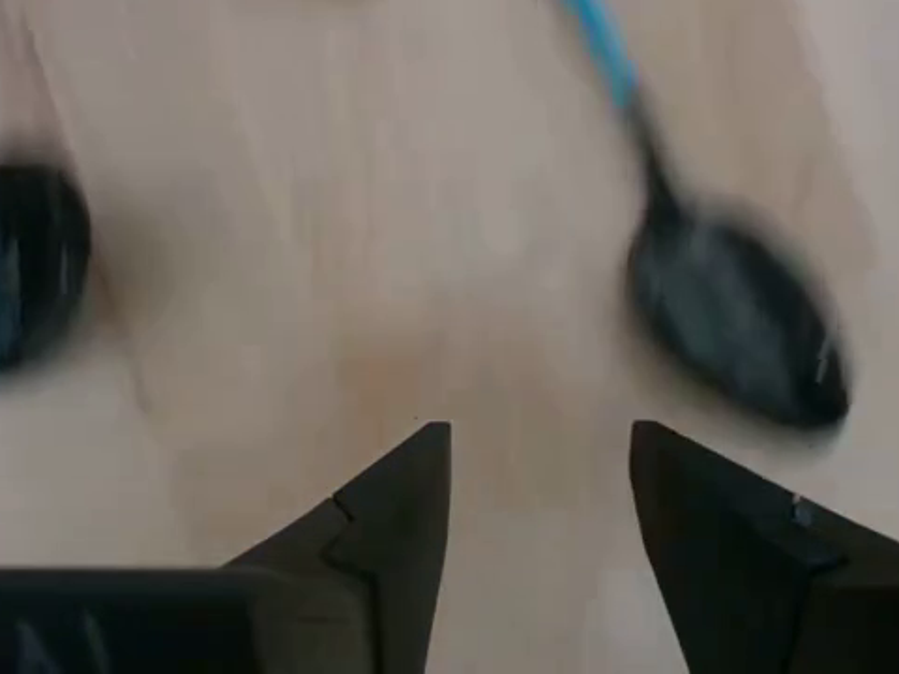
Input: Operator check: the black bowl @ x=738, y=328 left or right of TCP?
Output: right
Input: What's the along-axis gap between the gripper tips and the black bowl @ x=738, y=328?
Output: approx. 27 mm
Input: Vertically, in the tool's frame, how far is it from the tool tip's line to the black bowl @ x=738, y=328?
Output: up 12 mm
